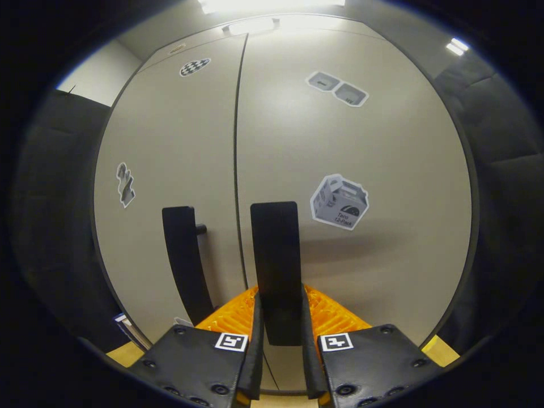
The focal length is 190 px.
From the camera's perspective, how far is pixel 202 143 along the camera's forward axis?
0.528ft

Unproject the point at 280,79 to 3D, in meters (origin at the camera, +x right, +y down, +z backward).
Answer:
(0.006, -0.150, -0.151)

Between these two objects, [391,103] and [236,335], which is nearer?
[236,335]

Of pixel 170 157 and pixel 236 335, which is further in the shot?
pixel 170 157

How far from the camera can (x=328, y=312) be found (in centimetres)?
8.8

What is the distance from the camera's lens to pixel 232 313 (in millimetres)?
94

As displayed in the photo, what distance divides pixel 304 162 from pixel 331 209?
4.9 cm

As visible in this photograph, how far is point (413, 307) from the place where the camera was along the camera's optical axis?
4.87 inches

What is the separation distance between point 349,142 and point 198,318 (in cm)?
21.3

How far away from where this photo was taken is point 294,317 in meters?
0.110

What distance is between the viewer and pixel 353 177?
139 mm

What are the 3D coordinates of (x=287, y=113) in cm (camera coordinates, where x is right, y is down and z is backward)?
(1.3, -9.5, -14.9)

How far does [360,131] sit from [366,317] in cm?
20.8

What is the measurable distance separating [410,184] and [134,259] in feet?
1.072

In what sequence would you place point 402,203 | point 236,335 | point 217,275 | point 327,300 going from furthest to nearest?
1. point 217,275
2. point 402,203
3. point 327,300
4. point 236,335

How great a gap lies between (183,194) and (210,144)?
0.059 meters

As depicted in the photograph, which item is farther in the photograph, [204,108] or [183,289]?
[204,108]

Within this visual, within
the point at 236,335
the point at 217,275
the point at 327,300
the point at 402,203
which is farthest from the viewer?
the point at 217,275

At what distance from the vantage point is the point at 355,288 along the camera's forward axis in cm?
13.7

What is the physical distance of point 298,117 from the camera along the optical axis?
147 millimetres

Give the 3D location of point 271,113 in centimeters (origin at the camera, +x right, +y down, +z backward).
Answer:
(-0.2, -9.7, -15.1)

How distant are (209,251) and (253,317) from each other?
0.283 ft

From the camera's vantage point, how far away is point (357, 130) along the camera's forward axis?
0.455 feet
